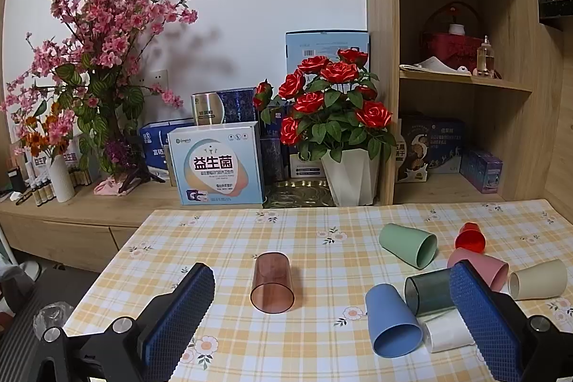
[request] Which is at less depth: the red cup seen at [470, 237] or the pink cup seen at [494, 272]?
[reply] The pink cup
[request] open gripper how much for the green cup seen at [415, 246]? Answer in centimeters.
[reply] Approx. 6.4 centimeters
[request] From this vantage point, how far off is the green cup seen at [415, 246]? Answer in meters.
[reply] Approx. 0.511 meters
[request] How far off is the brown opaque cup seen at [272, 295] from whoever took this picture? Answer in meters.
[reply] Approx. 0.422 meters
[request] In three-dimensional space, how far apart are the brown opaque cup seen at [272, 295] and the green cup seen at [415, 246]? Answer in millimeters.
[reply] Approx. 266 millimeters
